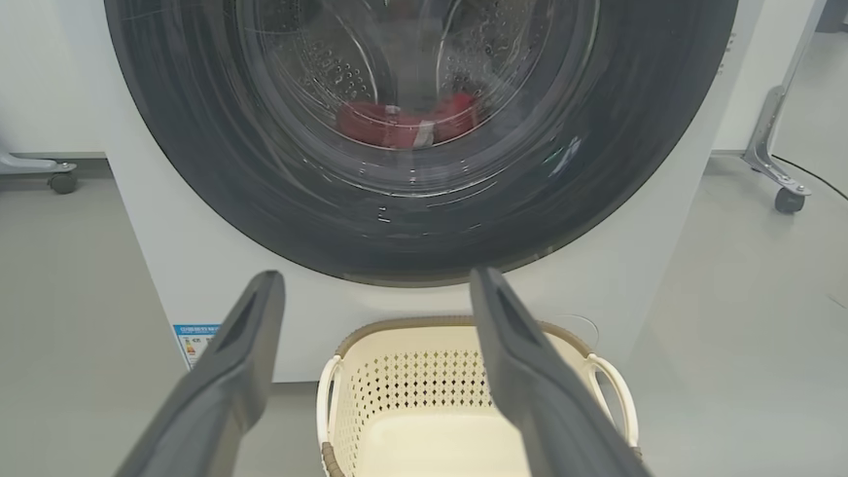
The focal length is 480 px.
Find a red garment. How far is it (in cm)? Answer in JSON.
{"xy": [375, 124], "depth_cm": 50.5}
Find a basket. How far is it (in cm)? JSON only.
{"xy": [423, 450], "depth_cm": 53.1}
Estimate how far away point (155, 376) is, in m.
0.622
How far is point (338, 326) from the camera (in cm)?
53.9
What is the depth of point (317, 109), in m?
0.485
